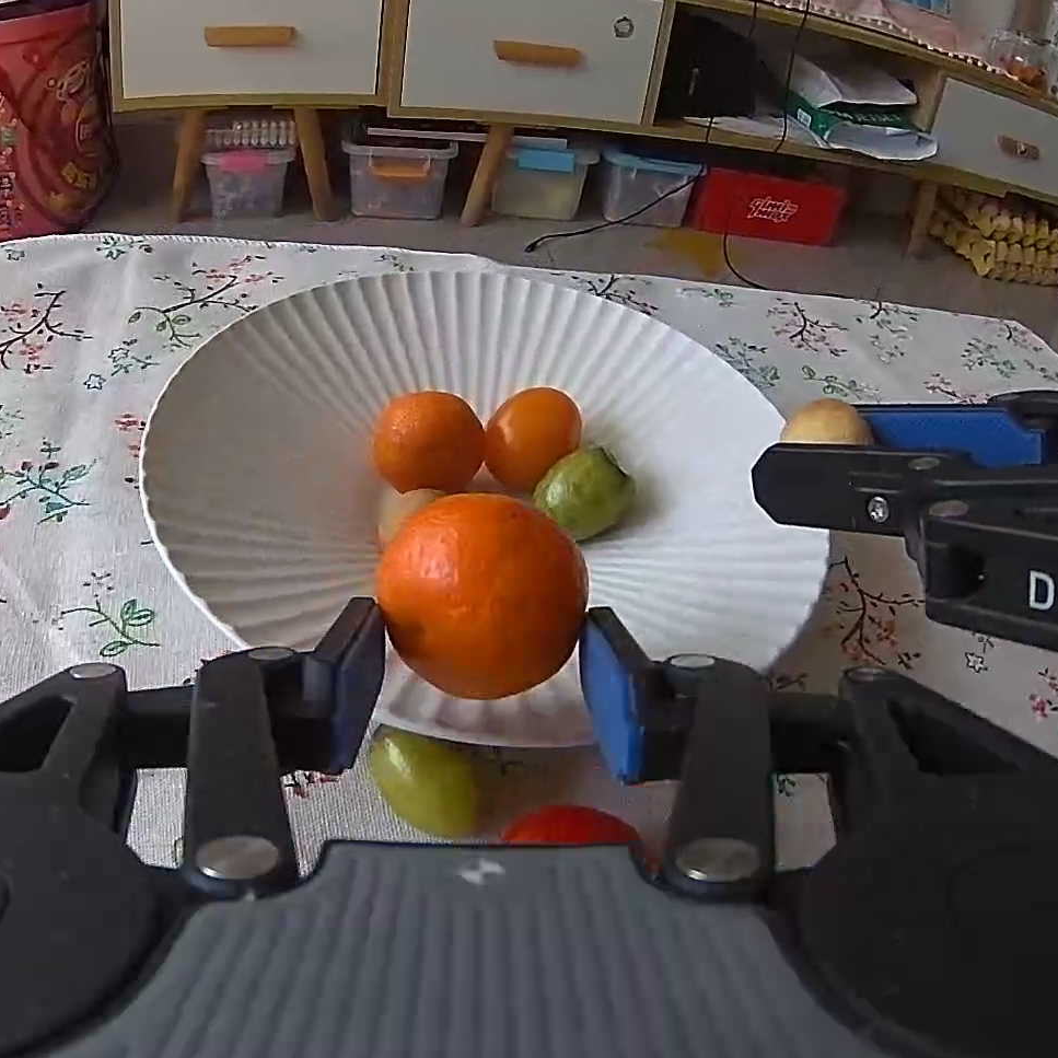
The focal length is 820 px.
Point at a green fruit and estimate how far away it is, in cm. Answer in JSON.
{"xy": [588, 492], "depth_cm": 25.4}
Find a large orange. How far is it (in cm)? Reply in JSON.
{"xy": [484, 591], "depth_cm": 14.1}
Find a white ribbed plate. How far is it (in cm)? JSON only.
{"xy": [259, 487], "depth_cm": 24.4}
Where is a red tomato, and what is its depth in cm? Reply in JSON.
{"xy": [557, 823], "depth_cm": 16.6}
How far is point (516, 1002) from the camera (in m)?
0.04
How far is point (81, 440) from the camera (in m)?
0.28
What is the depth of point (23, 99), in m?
0.95
